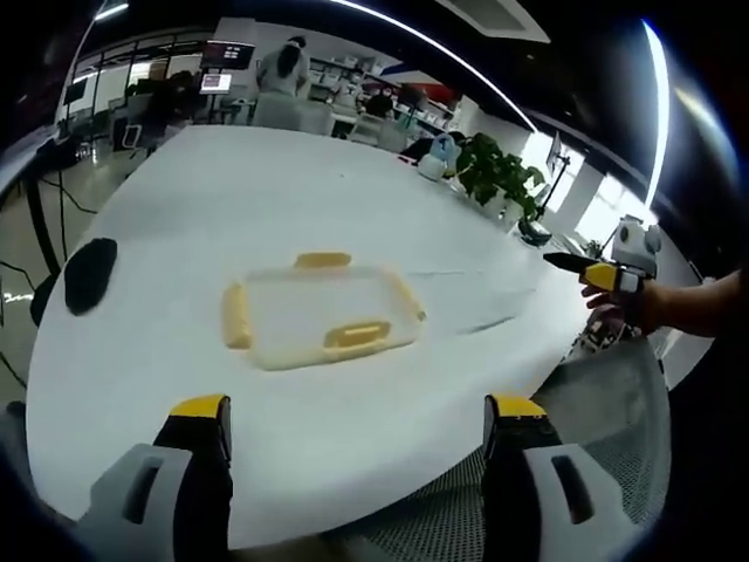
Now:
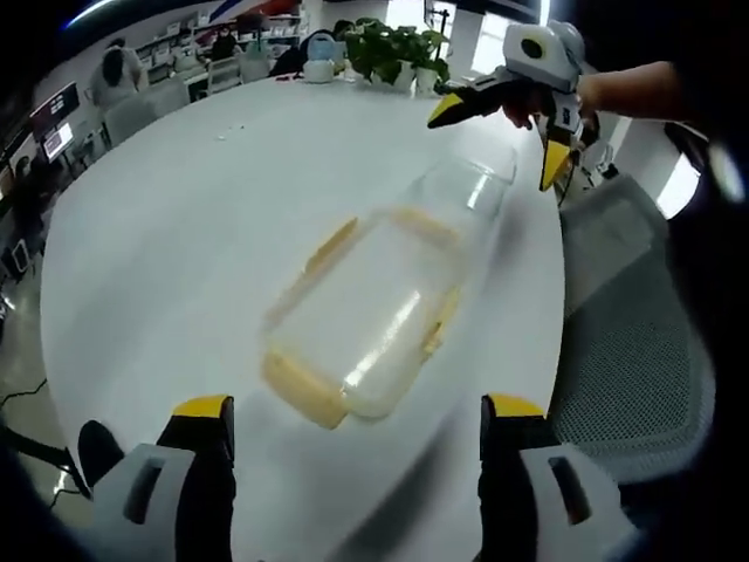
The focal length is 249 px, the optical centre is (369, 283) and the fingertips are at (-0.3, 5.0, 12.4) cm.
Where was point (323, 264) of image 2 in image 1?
[308, 270]
